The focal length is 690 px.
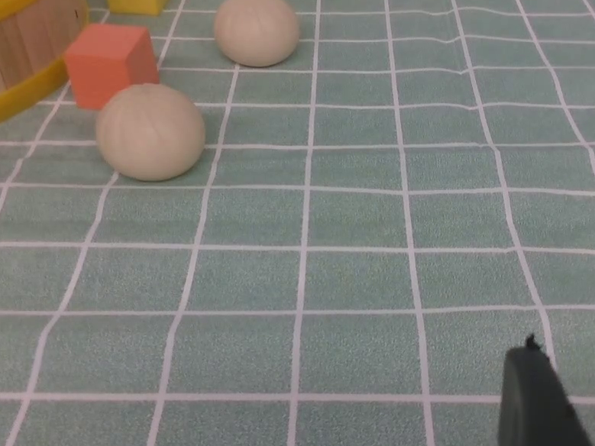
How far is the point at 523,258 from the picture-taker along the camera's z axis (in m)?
0.289

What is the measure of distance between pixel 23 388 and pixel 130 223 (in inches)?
3.61

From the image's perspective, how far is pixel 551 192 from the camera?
1.046 feet

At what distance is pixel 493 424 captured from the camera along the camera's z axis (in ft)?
0.782

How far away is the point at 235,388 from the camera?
258 mm

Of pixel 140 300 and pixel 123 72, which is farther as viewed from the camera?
pixel 123 72

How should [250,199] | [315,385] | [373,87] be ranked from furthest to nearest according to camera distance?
[373,87]
[250,199]
[315,385]

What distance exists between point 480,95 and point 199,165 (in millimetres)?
161

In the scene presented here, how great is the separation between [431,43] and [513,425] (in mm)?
384

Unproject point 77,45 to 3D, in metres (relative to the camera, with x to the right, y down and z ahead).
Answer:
(-0.118, -0.096, 0.382)

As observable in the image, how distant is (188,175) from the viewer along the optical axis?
353 millimetres

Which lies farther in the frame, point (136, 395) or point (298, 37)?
point (298, 37)

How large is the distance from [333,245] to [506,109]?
135 mm

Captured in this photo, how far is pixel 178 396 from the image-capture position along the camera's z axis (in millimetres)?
258

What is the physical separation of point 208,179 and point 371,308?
11.6cm

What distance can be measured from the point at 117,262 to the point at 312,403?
0.114m

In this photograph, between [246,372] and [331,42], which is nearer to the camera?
[246,372]

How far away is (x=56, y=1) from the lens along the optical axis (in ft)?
1.315

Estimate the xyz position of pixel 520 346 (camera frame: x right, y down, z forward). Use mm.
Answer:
(85, 47, 259)

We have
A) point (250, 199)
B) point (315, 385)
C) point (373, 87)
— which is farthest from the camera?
point (373, 87)

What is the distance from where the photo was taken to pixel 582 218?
305mm

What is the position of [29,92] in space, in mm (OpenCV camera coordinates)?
(-149, -73, 397)

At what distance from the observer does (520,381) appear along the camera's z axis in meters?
0.096
